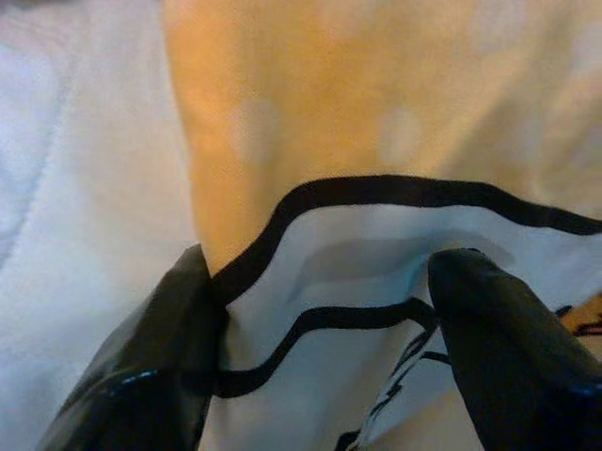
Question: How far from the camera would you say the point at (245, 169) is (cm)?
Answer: Approx. 6.8 cm.

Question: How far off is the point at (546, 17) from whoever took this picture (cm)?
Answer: Approx. 8.2 cm.

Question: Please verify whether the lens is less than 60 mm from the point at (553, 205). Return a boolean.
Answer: False

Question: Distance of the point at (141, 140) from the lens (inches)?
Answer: Approx. 3.6 in.

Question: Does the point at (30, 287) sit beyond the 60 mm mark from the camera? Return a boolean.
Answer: True

